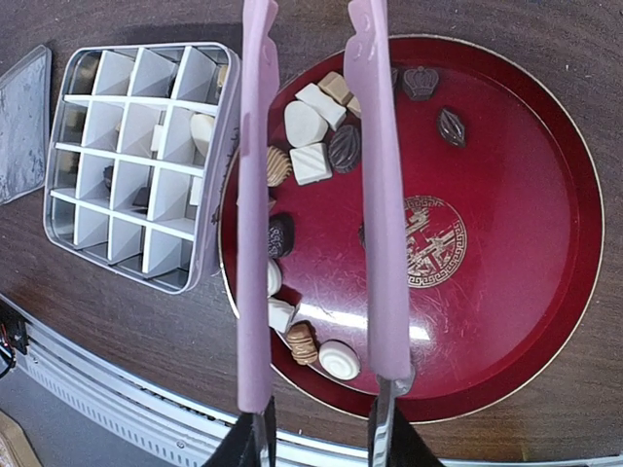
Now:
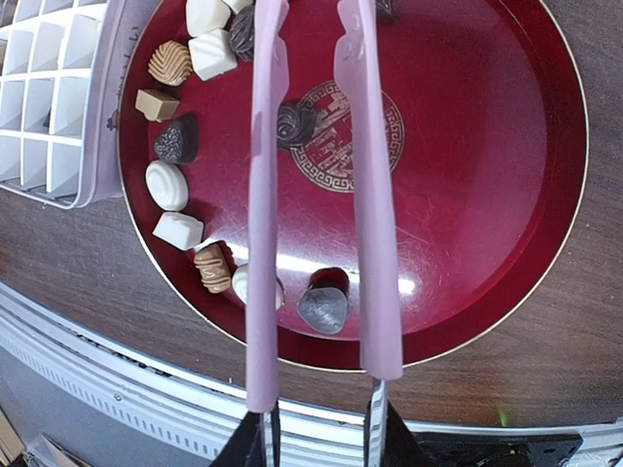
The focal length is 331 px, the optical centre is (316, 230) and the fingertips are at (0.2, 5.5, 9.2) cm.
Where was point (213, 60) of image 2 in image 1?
[314, 172]
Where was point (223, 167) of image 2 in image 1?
[316, 263]
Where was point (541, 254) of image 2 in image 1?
[560, 330]
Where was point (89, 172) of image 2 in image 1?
[198, 260]
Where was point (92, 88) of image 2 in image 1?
[205, 186]
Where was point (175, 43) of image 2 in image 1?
[277, 149]
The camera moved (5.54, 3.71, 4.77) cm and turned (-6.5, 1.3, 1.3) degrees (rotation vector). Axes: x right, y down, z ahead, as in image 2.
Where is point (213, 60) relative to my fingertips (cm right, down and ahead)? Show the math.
In image 1: (314, 172)
Lens distortion: too large to triangulate
Depth ≈ 17.7 cm
Right of the camera ≈ -6.3 cm
Down from the camera ≈ -10.4 cm
Offset = (right, down, depth) - fingertips = (-6.3, -10.4, 17.7) - (0.2, 5.5, 9.2) = (-6.5, -15.9, 8.5) cm
Would closing now pinch that exact spot? no
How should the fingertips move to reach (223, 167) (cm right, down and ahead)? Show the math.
In image 1: (316, 263)
Lens distortion: small
Corrected for the turn = (316, 263) rotated by (6.5, -1.3, -1.3) degrees = (309, 225)
Shift in x = 309 - 223 = 86 px
Pixels from centre = 309 - 316 = -7 px
Depth = (focal length · move right - pixels from centre · move ahead) / shift = (331 · 5.54 - (-7) · 4.77) / 86 = (1833.74 - (-33.39)) / 86 = 1867.13 / 86 = 21.7 cm
Right of the camera ≈ -6.3 cm
Down from the camera ≈ -4.3 cm
Offset = (right, down, depth) - fingertips = (-6.3, -4.3, 21.7) - (0.2, 5.5, 9.2) = (-6.5, -9.8, 12.5) cm
Would closing now pinch that exact spot? no
